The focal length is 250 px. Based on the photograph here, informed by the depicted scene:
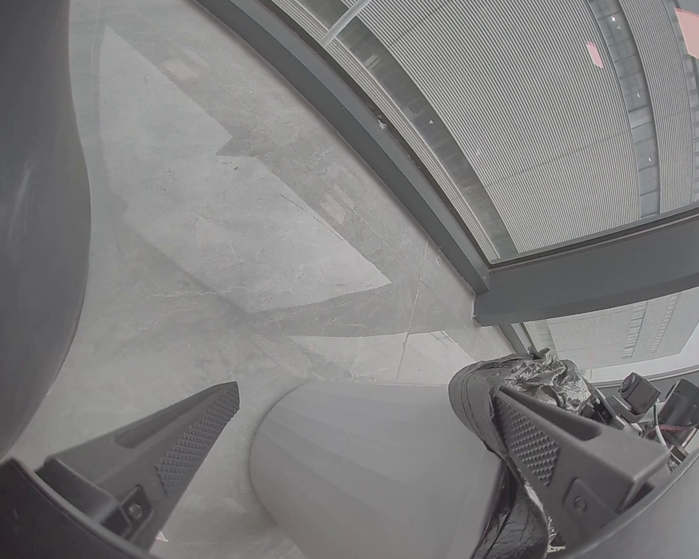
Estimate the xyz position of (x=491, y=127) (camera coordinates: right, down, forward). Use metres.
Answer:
(0.266, -0.281, 0.376)

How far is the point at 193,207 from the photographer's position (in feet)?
0.757

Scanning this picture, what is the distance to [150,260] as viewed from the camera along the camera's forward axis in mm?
198

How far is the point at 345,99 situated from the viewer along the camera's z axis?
1.188 feet

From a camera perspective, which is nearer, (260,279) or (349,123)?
(260,279)

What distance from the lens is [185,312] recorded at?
0.215 m

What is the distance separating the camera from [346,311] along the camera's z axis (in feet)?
1.154

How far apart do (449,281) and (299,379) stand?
432 mm

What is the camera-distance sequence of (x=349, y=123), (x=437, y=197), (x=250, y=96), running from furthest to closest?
(x=437, y=197) > (x=349, y=123) > (x=250, y=96)

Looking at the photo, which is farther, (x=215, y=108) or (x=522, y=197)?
(x=522, y=197)

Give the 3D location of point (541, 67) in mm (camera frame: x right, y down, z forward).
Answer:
(313, -339, 252)

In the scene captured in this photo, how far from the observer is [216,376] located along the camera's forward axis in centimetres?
22.5

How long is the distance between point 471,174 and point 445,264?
217 mm

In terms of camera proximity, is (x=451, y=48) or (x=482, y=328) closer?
(x=451, y=48)

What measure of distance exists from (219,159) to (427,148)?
1.278ft

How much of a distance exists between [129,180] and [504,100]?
1.816 feet

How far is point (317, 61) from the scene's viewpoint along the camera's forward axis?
33.1 centimetres

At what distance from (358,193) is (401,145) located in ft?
0.508

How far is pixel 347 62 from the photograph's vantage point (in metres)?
0.351

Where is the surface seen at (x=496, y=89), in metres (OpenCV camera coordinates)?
(0.253, -0.322, 0.316)

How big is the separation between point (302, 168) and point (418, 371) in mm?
403

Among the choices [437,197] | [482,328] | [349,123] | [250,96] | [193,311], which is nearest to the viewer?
[193,311]

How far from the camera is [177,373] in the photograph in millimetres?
200
